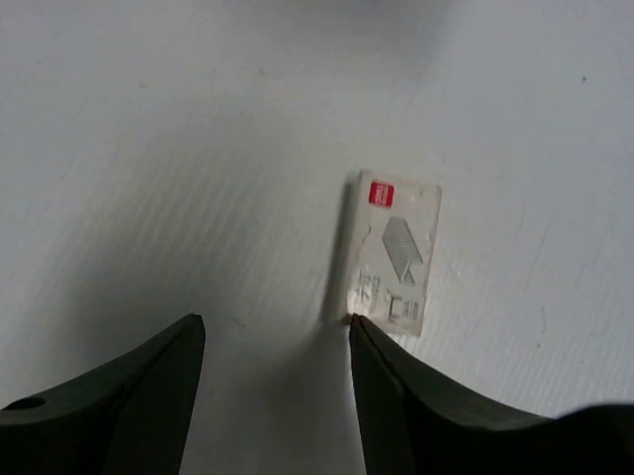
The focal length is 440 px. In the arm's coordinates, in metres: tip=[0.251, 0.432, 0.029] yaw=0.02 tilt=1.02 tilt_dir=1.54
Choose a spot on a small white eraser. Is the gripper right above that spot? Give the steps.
Small white eraser: at (390, 245)
Going straight down, the gripper lands at: (274, 327)
Offset right in the picture ≈ 0.039 m
Offset up in the picture ≈ 0.027 m
Picture right, in the arm's axes = (cos(yaw), sin(yaw)) = (cos(0.02), sin(0.02)) = (1.000, 0.020)
Picture up, in the arm's axes = (-sin(yaw), cos(yaw)) = (-0.020, 1.000)
Move = offset right * picture right + offset up * picture up = 0.039 * (1.000, 0.020) + 0.027 * (-0.020, 1.000) = (0.038, 0.028) m
Goal = tip + move = (0.251, 0.432) + (0.038, 0.028) = (0.289, 0.460) m
Distance to move = sqrt(0.038^2 + 0.028^2) = 0.047 m
Lined up (within 0.02 m)? 0.047 >= 0.02, so no
